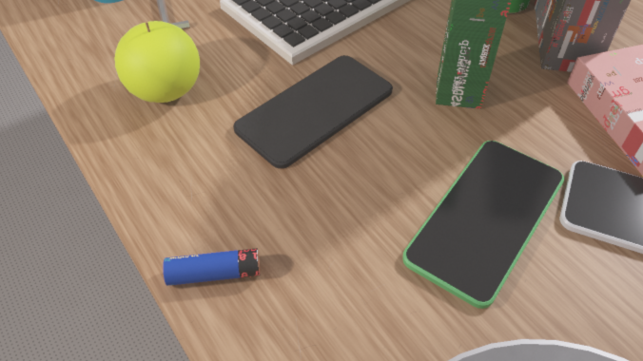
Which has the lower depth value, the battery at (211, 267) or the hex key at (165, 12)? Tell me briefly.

The battery is the nearer one.

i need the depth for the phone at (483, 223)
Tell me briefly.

Looks like 472 mm.

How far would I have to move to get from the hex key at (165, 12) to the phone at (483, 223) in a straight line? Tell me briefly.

Somewhere around 418 mm.

